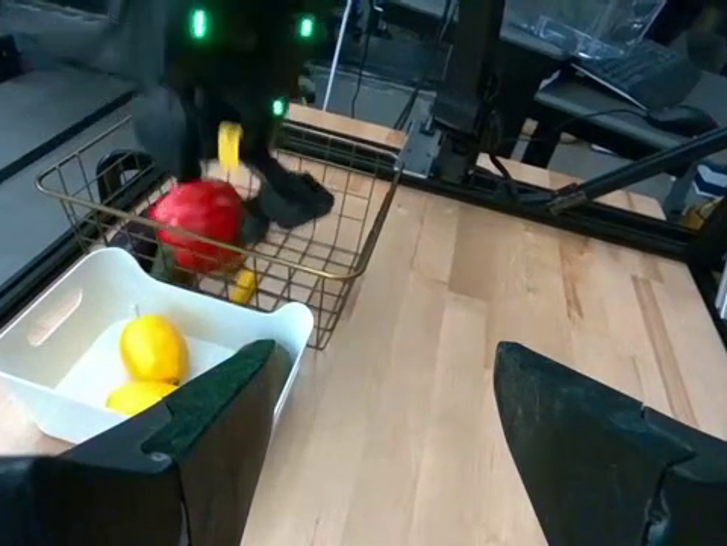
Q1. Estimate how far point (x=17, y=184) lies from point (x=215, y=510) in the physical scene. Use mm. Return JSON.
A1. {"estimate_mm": 2261}

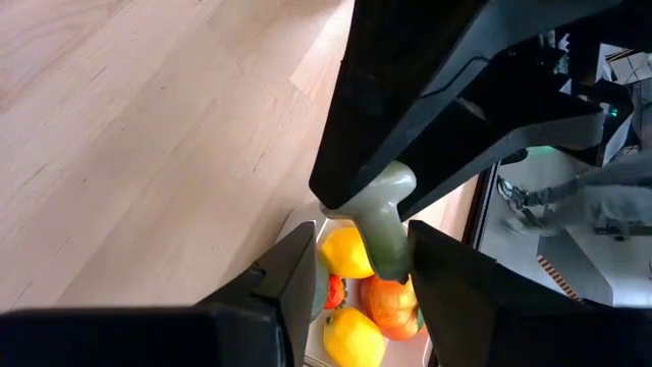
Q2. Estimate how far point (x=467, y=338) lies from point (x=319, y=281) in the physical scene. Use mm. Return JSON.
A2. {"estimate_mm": 215}

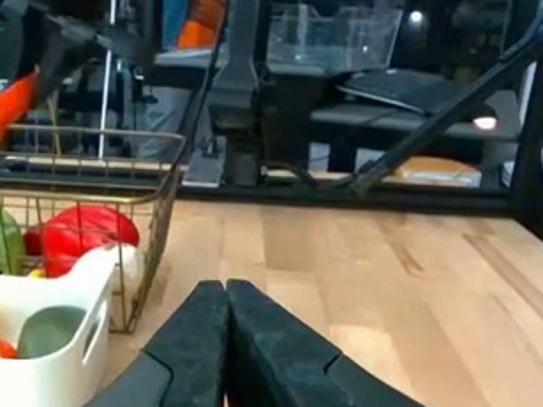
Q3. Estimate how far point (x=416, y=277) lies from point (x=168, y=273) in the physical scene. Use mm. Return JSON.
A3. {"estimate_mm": 244}

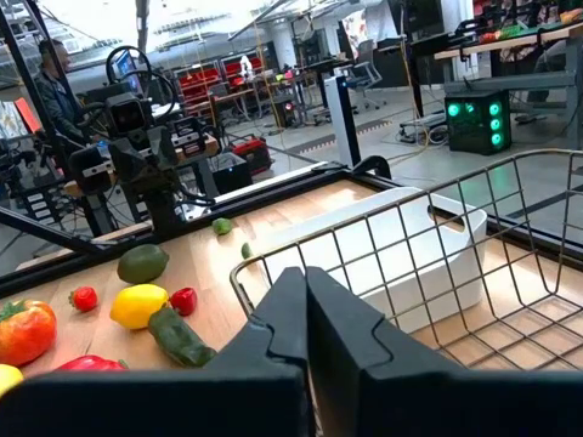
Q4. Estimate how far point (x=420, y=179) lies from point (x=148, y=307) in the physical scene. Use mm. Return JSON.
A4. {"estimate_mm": 2868}

